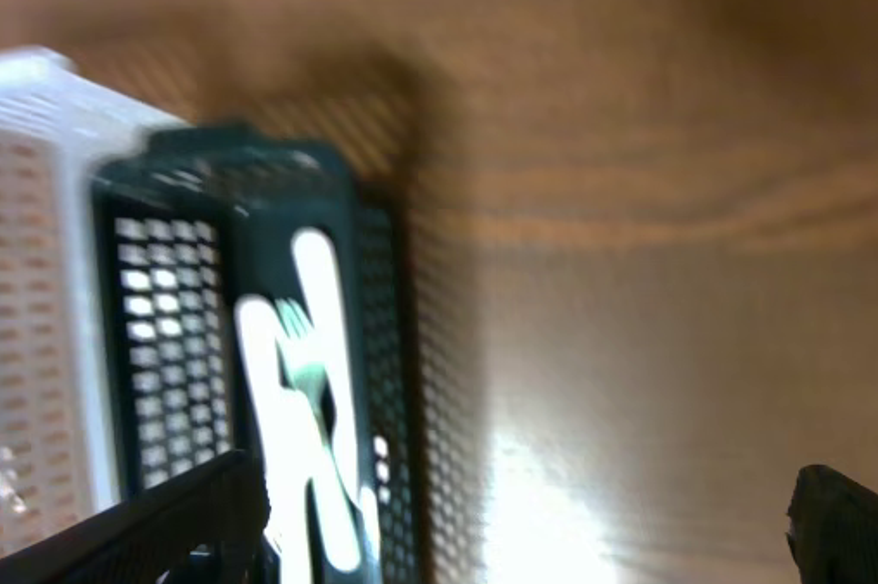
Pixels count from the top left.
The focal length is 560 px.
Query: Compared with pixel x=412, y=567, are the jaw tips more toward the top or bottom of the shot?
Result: top
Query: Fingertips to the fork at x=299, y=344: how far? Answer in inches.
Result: ~10.0 in
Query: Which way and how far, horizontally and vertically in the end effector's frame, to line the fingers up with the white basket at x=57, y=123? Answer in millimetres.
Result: left 290 mm / up 26 mm
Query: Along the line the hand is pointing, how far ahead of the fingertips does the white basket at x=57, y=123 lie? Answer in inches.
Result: ~11.1 in
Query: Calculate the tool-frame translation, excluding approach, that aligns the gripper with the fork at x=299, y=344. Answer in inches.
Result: left 5.0 in / down 3.3 in
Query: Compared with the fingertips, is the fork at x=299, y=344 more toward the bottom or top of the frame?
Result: top
